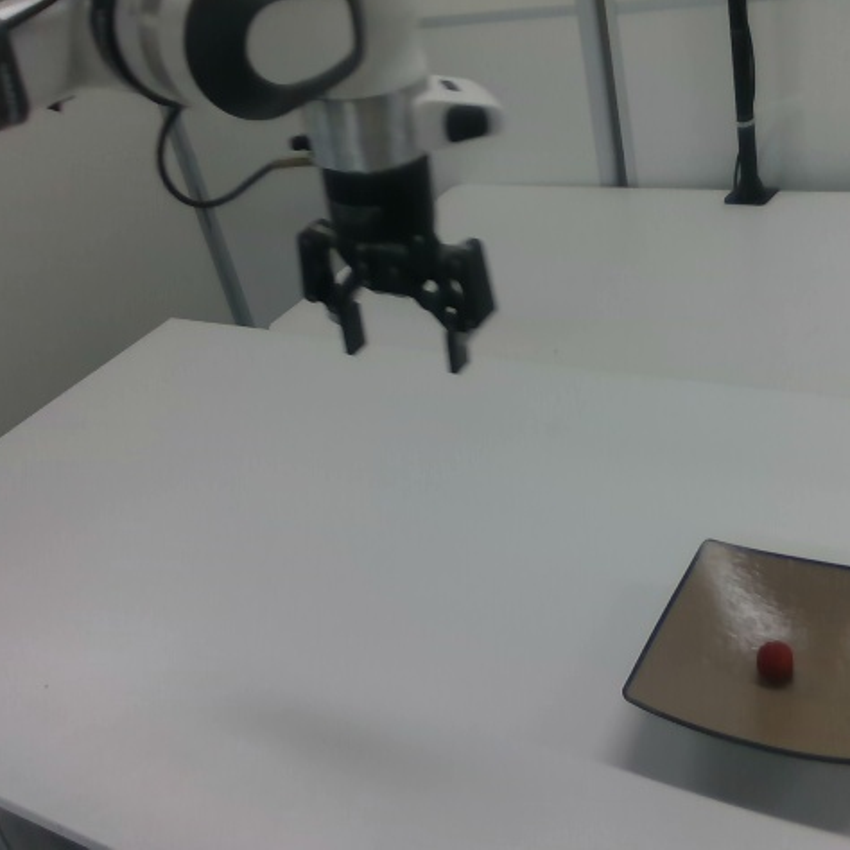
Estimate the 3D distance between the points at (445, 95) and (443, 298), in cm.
15.2
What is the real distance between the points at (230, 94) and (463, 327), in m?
0.248
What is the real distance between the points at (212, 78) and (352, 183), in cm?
14.1
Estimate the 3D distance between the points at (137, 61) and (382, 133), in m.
0.151
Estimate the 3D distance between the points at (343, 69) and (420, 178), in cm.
11.0
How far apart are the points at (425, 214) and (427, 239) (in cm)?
1.8
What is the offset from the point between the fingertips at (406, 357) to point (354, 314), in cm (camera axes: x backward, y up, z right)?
-0.2, 3.3, -4.0
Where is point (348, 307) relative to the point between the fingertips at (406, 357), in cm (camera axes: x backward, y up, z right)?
0.6, 3.8, -4.3
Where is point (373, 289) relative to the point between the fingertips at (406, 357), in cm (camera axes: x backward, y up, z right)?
4.0, 4.8, -1.9
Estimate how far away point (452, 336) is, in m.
0.797
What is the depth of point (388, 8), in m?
0.660
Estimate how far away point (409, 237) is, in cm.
75.9
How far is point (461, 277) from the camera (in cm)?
75.8
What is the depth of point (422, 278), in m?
0.778
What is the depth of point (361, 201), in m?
0.728
